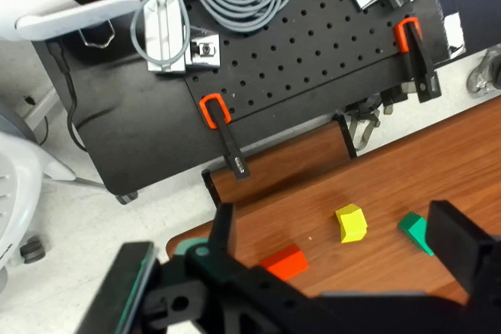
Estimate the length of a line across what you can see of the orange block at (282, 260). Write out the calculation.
Physical size ≈ 3.9 cm
Edge pixels: (278, 252), (291, 277)
Size in the image = √((291 − 278)² + (277 − 252)²) = 28 px
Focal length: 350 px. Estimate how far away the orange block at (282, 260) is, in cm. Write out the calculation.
Distance from the camera = focal length × physical size / size in the image = 350 × 3.9 / 28 = 48.8 cm
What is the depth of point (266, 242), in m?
0.496
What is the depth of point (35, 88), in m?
1.063
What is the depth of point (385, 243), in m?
0.544
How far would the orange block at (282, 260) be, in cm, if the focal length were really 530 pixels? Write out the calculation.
Distance from the camera = focal length × physical size / size in the image = 530 × 3.9 / 28 = 73.8 cm
